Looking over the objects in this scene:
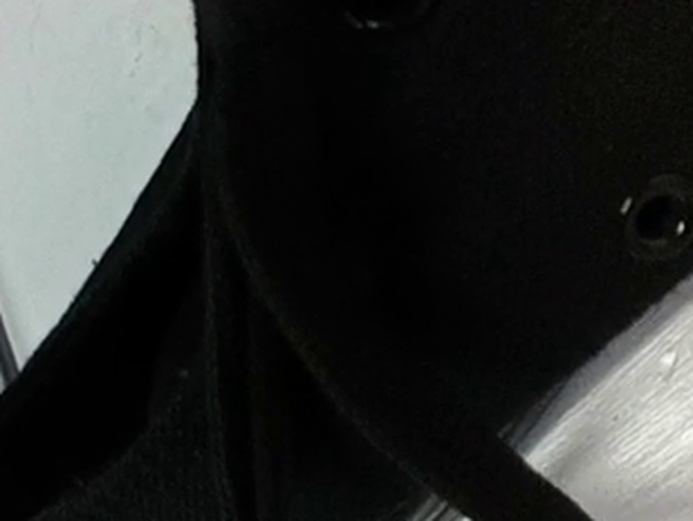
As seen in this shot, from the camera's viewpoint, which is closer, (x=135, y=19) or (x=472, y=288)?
(x=472, y=288)

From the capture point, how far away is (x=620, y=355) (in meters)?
0.106

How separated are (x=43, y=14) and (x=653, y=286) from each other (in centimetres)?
21.7

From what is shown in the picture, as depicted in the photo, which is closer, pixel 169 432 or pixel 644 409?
pixel 169 432

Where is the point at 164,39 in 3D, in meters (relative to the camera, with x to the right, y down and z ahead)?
(-0.044, -0.054, 0.181)

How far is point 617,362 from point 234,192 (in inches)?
2.70

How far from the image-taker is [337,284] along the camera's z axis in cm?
6.7

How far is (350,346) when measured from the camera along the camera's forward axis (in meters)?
0.067

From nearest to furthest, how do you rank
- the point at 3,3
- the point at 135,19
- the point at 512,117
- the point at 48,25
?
the point at 512,117 < the point at 135,19 < the point at 48,25 < the point at 3,3

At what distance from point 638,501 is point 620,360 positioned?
0.068ft

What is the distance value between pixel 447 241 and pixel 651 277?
19 millimetres

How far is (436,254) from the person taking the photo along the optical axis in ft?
0.219

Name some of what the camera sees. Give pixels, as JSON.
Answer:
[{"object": "thin lace strand", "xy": [254, 407]}]

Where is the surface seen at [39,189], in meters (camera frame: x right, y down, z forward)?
(-0.093, -0.022, 0.221)

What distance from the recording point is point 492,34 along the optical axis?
0.203ft

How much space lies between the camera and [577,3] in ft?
0.194

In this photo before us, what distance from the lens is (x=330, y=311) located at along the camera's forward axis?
6.6 centimetres

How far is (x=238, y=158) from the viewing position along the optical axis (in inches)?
2.41
